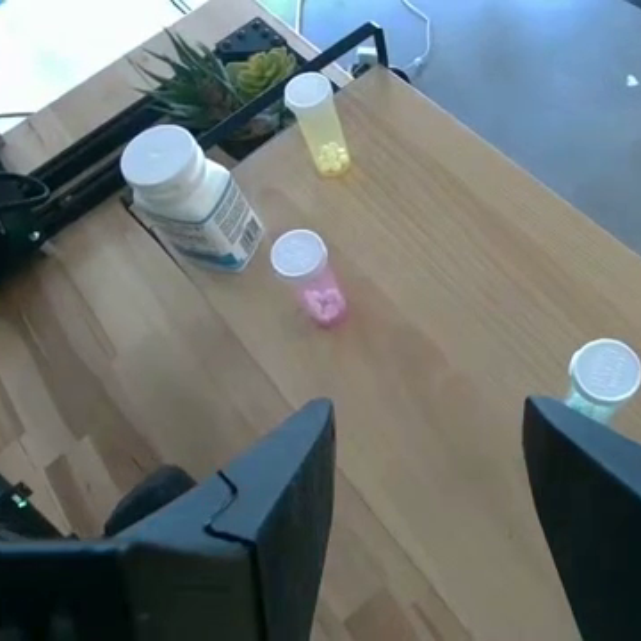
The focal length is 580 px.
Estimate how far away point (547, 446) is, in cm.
9.4
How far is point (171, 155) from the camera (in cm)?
28.5
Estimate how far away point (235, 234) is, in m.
0.327
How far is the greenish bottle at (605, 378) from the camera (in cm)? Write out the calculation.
Real size ~ 2.7 cm
Edge pixels: (570, 362), (635, 393)
Apparent size = sqrt((635 - 570)**2 + (393 - 362)**2) = 72 px
Depth = focal length * real size / apparent size = 580 * 2.7 / 72 = 21.8 cm
